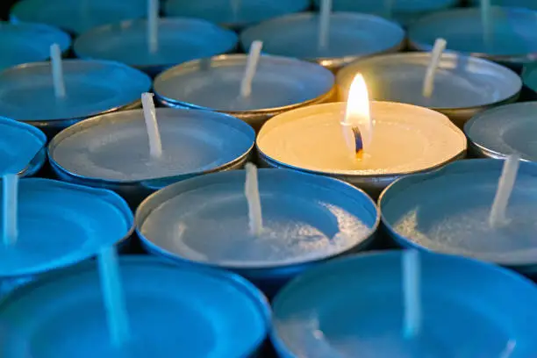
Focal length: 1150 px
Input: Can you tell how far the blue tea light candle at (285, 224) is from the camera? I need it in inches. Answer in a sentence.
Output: The blue tea light candle at (285, 224) sits 7.1 inches from the camera.
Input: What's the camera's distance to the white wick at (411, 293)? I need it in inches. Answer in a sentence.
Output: The depth of the white wick at (411, 293) is 6.0 inches.
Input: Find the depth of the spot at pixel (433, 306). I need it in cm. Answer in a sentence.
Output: The spot at pixel (433, 306) has a depth from the camera of 16.0 centimetres.
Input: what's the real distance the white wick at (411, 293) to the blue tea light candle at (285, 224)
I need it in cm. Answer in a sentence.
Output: The direct distance between the white wick at (411, 293) and the blue tea light candle at (285, 224) works out to 3.4 centimetres.
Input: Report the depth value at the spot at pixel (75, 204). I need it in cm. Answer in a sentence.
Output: From where the picture was taken, the spot at pixel (75, 204) is about 18.8 centimetres away.
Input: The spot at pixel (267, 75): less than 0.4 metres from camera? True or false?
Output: True.
